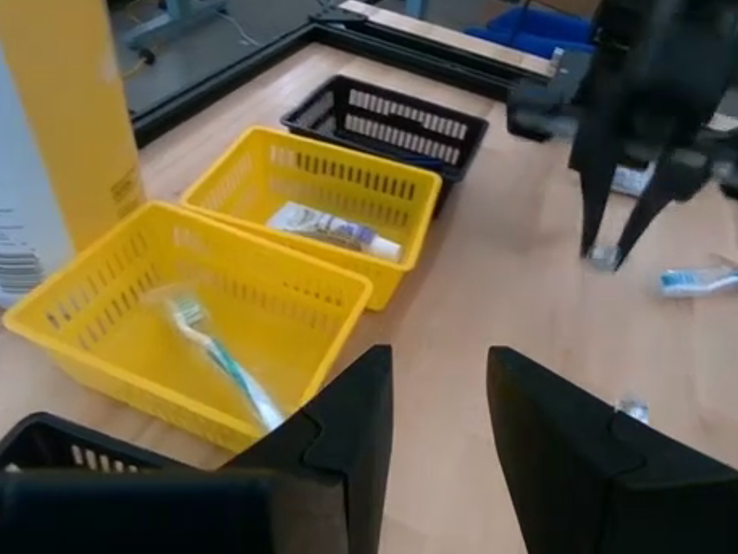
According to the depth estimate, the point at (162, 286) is 13.6 in from the camera.
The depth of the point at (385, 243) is 14.9 in.
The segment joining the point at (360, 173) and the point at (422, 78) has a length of 11.9 in.
